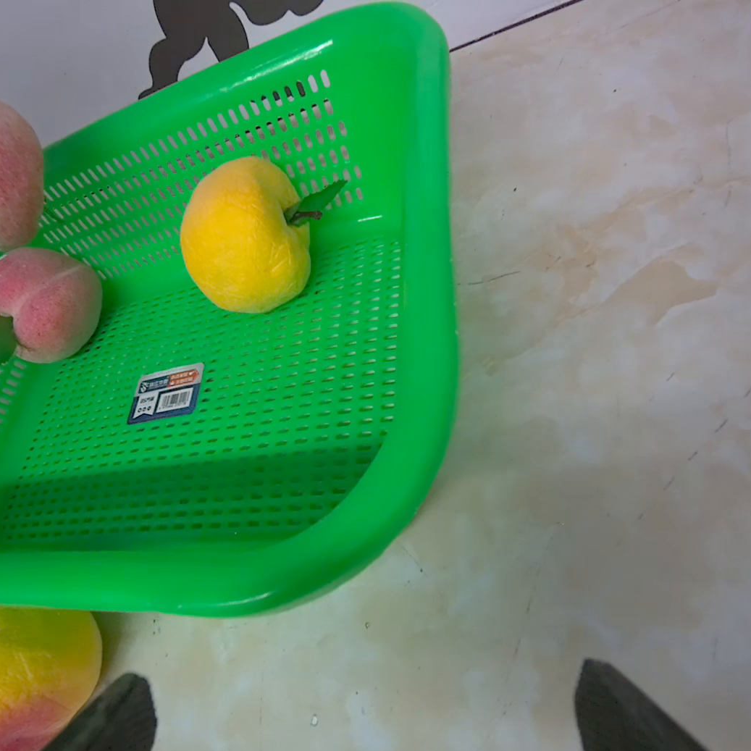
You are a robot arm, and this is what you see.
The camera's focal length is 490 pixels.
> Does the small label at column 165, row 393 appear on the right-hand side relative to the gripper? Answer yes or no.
No.
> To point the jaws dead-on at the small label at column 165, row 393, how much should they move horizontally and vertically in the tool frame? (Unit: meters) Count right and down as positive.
(-0.131, 0.037)
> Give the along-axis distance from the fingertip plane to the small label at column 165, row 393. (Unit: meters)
0.225
